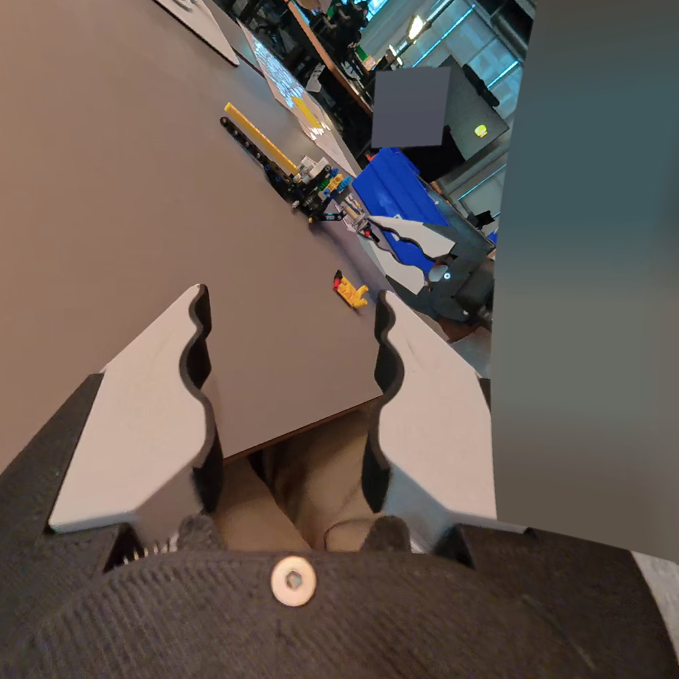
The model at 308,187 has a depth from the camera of 40 cm.
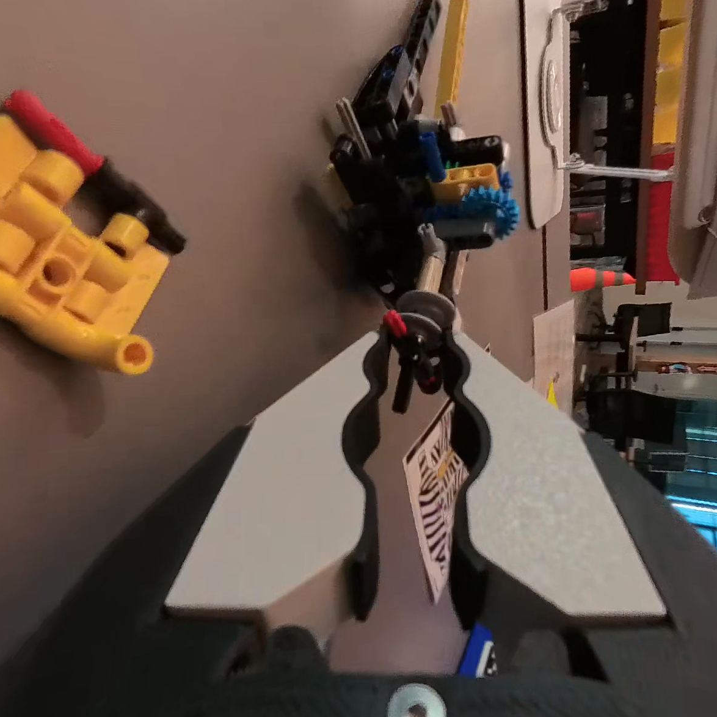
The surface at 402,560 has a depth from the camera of 25 cm.
